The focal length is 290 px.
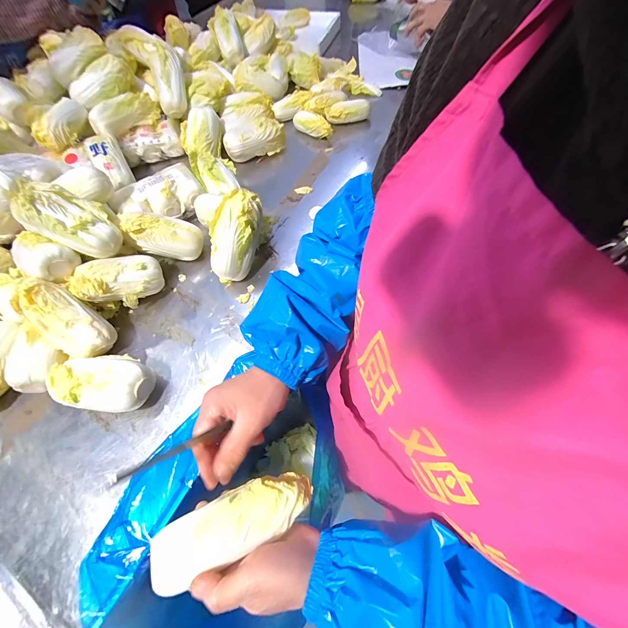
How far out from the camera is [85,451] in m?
0.44

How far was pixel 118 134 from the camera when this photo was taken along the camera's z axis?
708 millimetres

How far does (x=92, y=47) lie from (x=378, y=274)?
90.2cm

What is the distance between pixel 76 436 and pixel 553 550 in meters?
0.58

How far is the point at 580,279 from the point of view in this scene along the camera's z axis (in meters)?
0.10

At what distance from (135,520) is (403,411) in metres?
0.42

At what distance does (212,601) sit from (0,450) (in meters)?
0.47

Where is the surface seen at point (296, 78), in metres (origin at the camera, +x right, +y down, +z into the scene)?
(-0.055, -0.734, 0.904)

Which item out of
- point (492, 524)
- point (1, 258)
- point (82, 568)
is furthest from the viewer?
point (1, 258)

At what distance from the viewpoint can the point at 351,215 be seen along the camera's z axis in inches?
12.07

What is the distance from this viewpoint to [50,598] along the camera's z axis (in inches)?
13.97

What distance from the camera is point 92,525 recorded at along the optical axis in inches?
15.41

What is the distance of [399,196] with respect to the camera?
212mm

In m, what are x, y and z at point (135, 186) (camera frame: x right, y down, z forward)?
(-0.384, -0.276, 0.626)

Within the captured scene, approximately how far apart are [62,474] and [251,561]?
1.217 ft

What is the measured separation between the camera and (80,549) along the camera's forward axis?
37.8cm

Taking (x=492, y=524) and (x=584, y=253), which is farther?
(x=492, y=524)

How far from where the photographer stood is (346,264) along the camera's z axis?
0.32 meters

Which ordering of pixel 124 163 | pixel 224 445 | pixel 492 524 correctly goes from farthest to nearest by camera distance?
pixel 124 163 > pixel 224 445 > pixel 492 524

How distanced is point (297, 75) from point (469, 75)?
96.5 cm

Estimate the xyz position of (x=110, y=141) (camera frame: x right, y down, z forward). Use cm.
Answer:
(-47.5, -40.1, 67.7)

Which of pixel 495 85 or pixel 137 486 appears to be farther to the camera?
pixel 137 486
